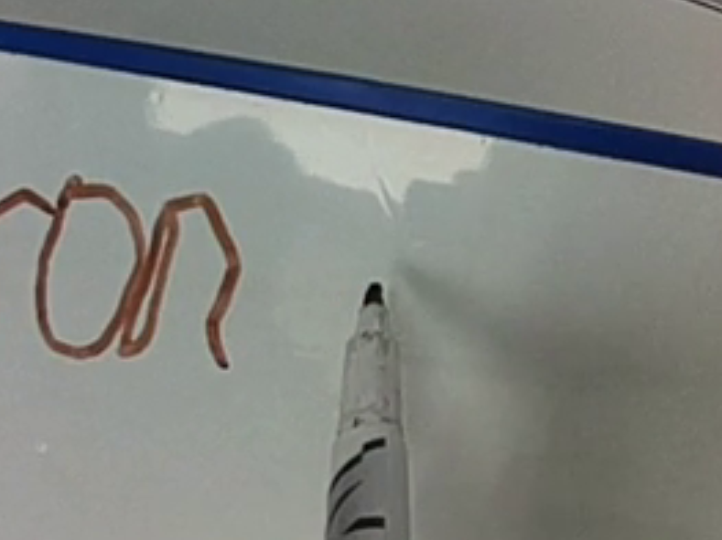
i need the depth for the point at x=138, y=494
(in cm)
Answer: 18.4 centimetres
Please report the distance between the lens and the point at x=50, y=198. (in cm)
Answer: 16.6 centimetres
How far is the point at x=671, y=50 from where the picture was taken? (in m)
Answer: 0.480 metres
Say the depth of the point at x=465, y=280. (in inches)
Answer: 6.2 inches
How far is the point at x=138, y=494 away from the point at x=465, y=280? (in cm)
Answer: 8.0 centimetres
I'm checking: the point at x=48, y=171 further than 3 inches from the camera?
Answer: yes
